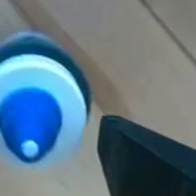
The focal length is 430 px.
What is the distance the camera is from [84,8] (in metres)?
0.198

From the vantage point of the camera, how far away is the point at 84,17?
0.198m

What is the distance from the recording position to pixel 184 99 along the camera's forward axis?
212 millimetres

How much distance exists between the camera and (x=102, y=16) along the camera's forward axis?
0.199 m

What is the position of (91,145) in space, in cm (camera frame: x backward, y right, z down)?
(-21.0, -0.4, 2.2)

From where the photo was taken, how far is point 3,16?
192 mm

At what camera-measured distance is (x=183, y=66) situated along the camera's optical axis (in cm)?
20.9

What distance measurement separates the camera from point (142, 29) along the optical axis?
8.01 inches

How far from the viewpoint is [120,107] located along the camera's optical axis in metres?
0.209

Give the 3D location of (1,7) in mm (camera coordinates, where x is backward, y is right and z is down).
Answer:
(-191, -43, -41)

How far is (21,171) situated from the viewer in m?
0.207

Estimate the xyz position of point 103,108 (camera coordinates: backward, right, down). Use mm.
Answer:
(-207, 2, 5)
